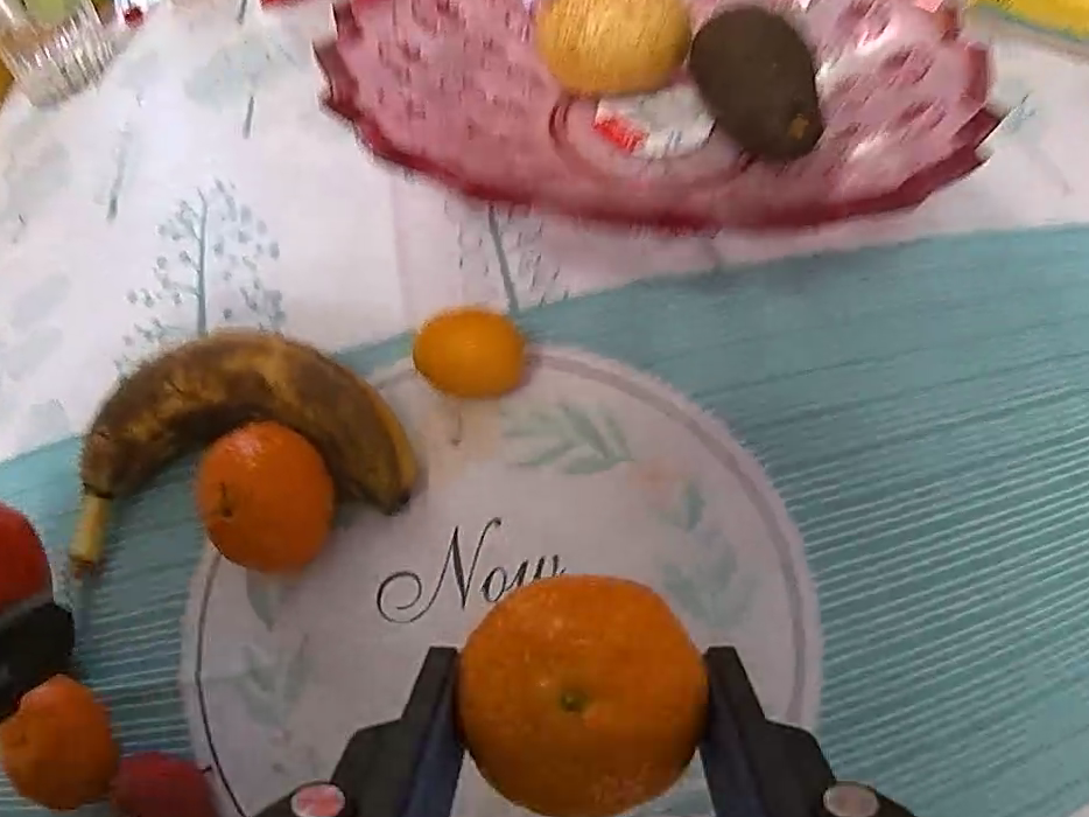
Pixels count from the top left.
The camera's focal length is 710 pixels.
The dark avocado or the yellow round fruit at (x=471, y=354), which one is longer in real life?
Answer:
dark avocado
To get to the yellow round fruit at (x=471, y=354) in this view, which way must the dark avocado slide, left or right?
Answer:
left
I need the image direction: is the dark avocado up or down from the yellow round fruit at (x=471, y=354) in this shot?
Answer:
up
